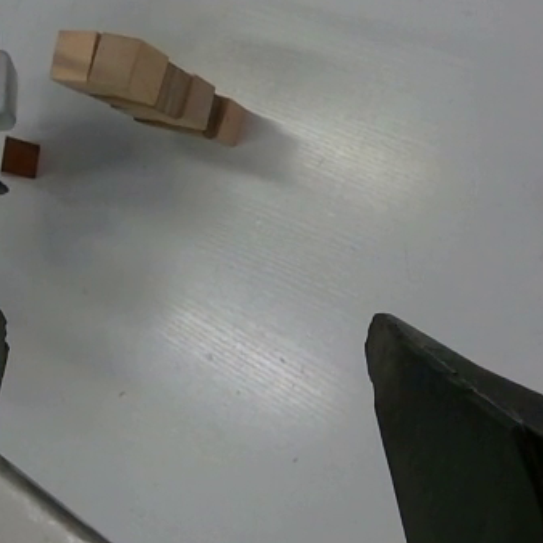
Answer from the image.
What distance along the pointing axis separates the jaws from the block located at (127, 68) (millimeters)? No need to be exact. Still 220 millimeters.
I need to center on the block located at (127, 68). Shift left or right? I'd say left.
